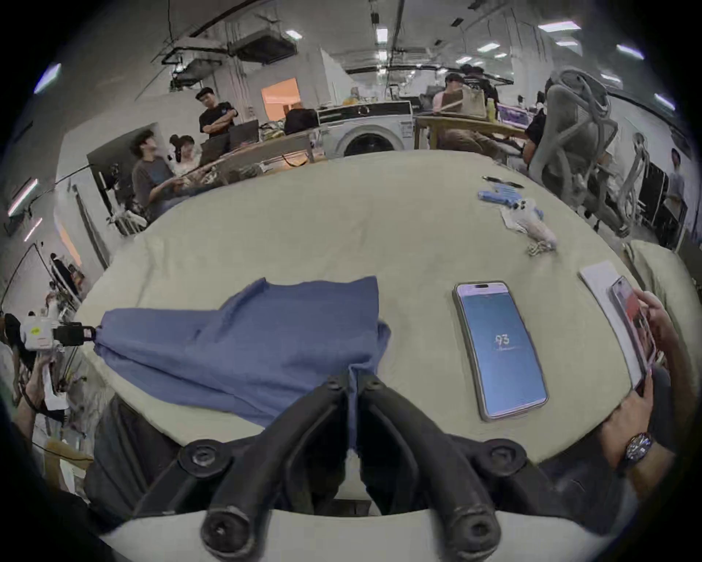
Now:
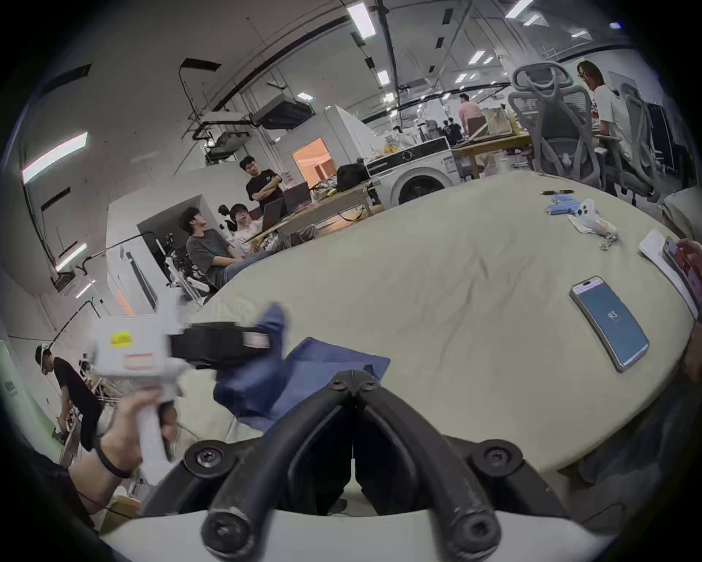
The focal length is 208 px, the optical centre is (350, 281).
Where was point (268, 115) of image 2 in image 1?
[247, 46]
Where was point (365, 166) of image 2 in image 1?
[317, 113]
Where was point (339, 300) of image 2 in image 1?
[223, 247]
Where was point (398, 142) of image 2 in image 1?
[362, 97]
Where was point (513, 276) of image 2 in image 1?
[393, 252]
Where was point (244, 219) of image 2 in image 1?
[189, 152]
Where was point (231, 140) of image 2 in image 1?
[201, 67]
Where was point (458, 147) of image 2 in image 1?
[422, 115]
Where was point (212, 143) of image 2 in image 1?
[180, 68]
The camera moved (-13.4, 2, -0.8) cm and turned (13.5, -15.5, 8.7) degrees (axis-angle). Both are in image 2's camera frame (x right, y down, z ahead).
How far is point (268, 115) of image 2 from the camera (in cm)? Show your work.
Match in image 1: (247, 46)
Lens distortion: too large to triangulate
Depth by eye: about 381.7 cm
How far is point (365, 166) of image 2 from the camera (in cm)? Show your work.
Match in image 1: (317, 113)
Lens distortion: too large to triangulate
Depth by eye: about 127.4 cm
